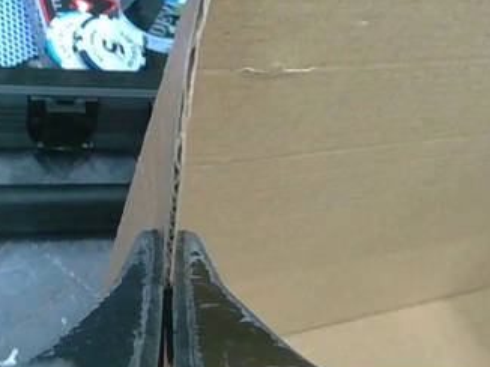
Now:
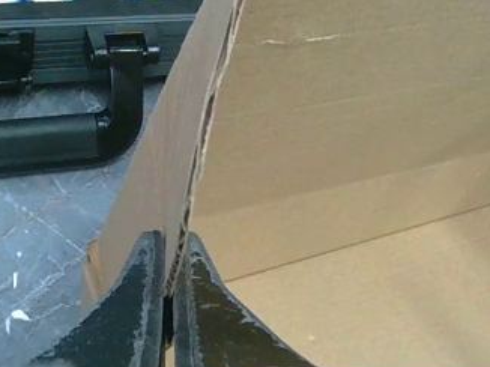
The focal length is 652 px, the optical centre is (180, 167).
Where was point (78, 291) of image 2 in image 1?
hidden
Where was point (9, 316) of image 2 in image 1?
out of view
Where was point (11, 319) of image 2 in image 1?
out of view
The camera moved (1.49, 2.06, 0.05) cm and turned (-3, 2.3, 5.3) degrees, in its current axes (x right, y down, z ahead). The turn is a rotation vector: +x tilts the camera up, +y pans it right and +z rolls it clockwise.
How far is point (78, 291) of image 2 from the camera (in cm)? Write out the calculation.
Match in image 1: hidden, so can't triangulate
Estimated depth ≈ 29.9 cm
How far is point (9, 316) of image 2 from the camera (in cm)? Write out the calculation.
Match in image 1: out of view, so can't triangulate
Estimated depth ≈ 28.6 cm
